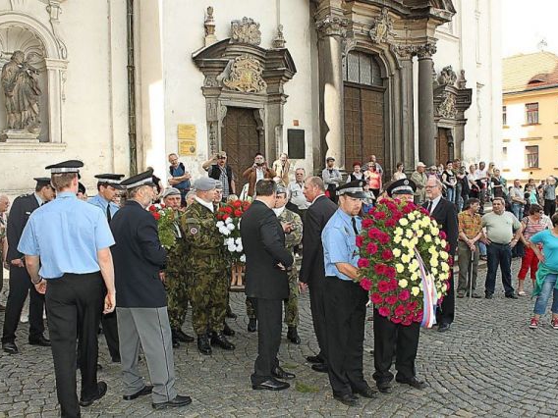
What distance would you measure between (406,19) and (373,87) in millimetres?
2589

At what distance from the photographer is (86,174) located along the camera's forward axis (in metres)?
13.7

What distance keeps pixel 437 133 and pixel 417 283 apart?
18716mm

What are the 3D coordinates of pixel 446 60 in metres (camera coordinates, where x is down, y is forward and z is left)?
(-5.71, 22.97, -6.43)

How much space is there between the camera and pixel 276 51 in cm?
1547

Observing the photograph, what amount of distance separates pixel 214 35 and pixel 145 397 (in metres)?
10.6

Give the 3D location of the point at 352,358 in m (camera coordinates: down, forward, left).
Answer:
(1.42, 5.69, -0.69)

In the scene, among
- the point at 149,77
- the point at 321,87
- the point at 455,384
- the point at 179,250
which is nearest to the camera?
the point at 455,384

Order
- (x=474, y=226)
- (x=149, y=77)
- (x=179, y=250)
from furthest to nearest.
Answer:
1. (x=149, y=77)
2. (x=474, y=226)
3. (x=179, y=250)

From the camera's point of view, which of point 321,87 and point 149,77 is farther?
point 321,87

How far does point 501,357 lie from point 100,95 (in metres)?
10.5

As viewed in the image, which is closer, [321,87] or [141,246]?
[141,246]

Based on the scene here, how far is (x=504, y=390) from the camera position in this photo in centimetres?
594

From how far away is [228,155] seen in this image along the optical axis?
15.5 m

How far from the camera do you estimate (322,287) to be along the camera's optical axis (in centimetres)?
590

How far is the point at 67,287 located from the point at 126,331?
91 centimetres

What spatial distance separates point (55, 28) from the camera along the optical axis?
13096 mm

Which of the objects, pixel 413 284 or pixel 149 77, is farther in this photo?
pixel 149 77

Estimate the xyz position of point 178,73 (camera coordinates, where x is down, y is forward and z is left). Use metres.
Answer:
(-3.16, 14.00, 2.34)

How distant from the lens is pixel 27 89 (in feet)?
41.8

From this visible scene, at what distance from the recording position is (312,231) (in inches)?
246

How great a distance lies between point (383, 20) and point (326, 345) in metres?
14.9

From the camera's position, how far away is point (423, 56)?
794 inches
